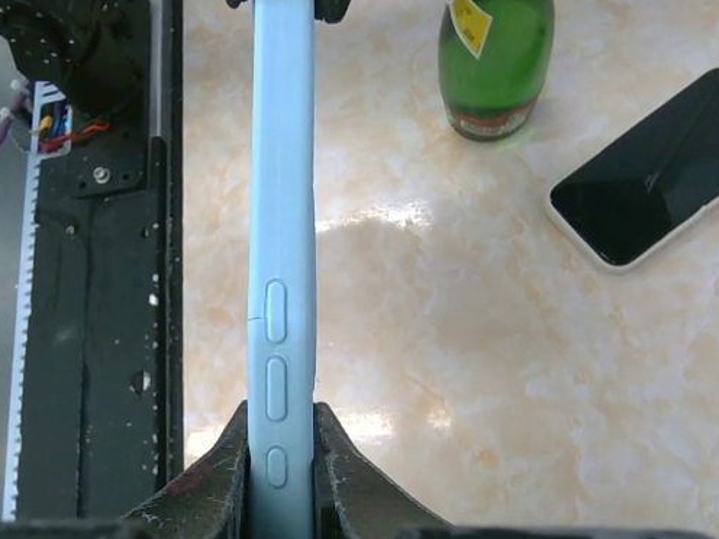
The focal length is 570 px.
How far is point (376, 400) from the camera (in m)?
0.39
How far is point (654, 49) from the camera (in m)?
0.39
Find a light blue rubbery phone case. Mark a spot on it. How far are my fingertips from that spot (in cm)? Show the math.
Where the fingertips would meet: pixel (291, 416), depth ≈ 14.9 cm
Light blue rubbery phone case: pixel (281, 277), depth ≈ 10.5 cm
Forward = object depth − fingertip depth = 10.5 − 14.9 = -4.4 cm
Right of the fingertips ≈ -0.1 cm
Down from the fingertips ≈ -3.2 cm
Straight-line distance = √(forward² + right² + down²) = √((-4.4)² + (-0.1)² + (-3.2)²) = 5.4 cm
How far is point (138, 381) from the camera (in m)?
0.43
